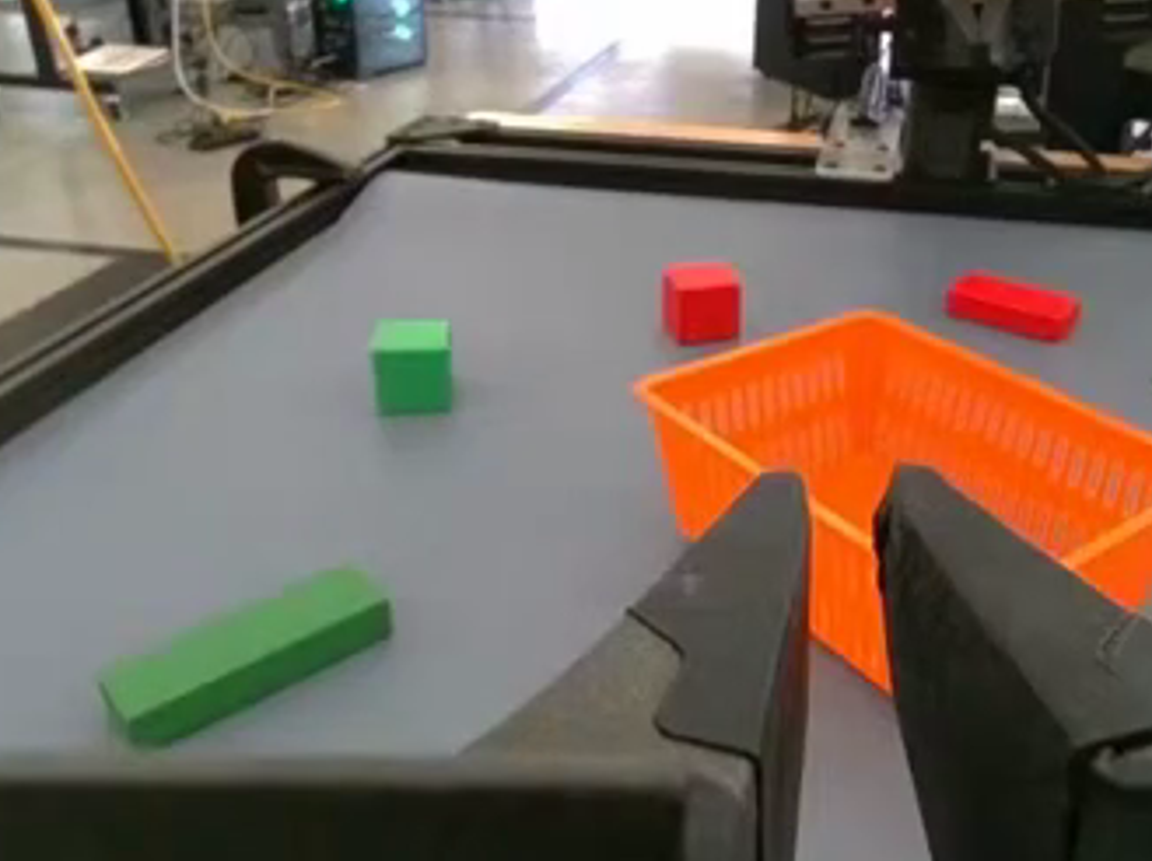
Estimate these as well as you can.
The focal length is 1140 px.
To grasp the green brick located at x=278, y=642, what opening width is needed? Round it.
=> Approximately 1 inch.
